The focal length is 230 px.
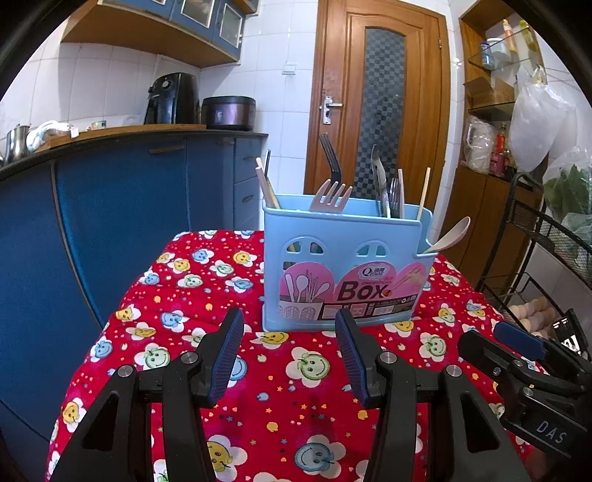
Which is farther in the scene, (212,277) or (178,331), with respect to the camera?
(212,277)

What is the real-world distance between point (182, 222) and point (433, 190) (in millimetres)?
1406

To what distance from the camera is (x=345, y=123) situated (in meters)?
1.209

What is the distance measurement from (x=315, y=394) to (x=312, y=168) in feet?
4.346

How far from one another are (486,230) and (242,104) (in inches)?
52.46

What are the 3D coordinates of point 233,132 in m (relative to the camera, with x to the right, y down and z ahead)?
(-0.275, -0.486, 0.913)

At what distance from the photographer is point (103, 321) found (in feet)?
1.309

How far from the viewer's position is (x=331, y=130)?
4.076 feet

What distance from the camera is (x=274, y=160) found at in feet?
4.602

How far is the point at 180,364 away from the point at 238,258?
1.032 ft

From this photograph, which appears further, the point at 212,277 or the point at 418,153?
the point at 418,153

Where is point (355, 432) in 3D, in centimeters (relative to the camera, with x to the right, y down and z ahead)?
(4.8, 15.0, 12.9)

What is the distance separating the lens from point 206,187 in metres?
0.843

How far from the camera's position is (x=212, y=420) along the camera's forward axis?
0.131 metres

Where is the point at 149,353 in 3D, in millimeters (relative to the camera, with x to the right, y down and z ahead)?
(-143, 108, 170)

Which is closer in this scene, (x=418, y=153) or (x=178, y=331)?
(x=178, y=331)

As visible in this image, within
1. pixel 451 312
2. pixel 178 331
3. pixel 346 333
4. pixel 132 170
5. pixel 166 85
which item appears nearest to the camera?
pixel 346 333

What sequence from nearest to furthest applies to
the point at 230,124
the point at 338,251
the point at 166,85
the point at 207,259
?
1. the point at 338,251
2. the point at 207,259
3. the point at 166,85
4. the point at 230,124

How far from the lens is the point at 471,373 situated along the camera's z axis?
166 mm

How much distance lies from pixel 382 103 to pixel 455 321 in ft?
4.321

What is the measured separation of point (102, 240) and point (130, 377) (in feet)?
1.717

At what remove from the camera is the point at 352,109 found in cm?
116.7

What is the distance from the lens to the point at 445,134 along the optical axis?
109.3cm
